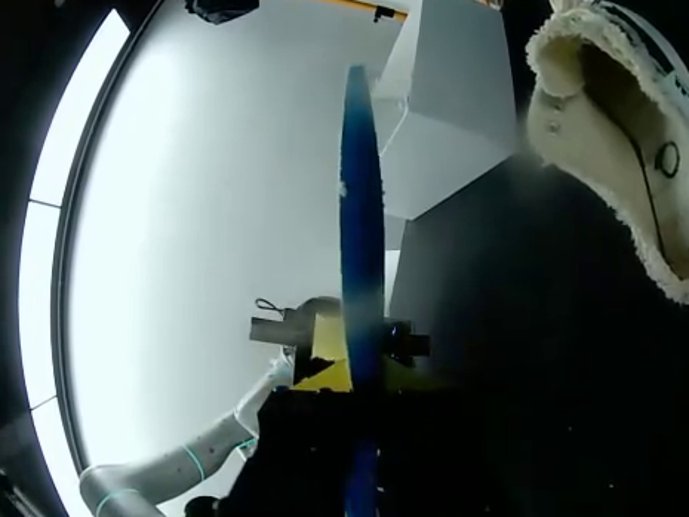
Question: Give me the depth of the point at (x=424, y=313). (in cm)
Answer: 50.9 cm.

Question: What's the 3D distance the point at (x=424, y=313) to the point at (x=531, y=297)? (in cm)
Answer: Around 26.4 cm.

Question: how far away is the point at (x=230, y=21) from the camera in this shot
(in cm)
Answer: Maybe 141.1 cm.

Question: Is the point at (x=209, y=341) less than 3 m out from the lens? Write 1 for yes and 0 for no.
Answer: 1

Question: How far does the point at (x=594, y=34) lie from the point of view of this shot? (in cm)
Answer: 8.0 cm, roughly.

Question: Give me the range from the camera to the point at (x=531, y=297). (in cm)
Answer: Estimated at 25.3 cm.

